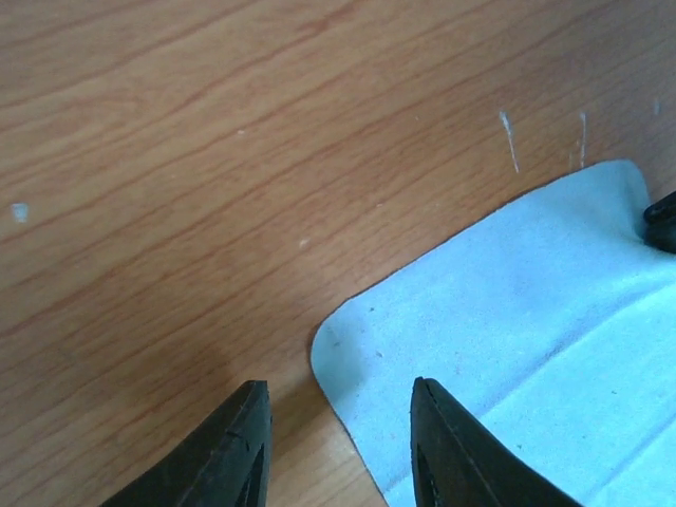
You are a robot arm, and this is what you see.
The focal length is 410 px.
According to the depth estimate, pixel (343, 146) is 110 millimetres from the camera.
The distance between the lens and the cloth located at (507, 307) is 125 millimetres.
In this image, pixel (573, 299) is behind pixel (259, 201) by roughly 30 millimetres.
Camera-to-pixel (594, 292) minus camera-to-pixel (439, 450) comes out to 60 millimetres.
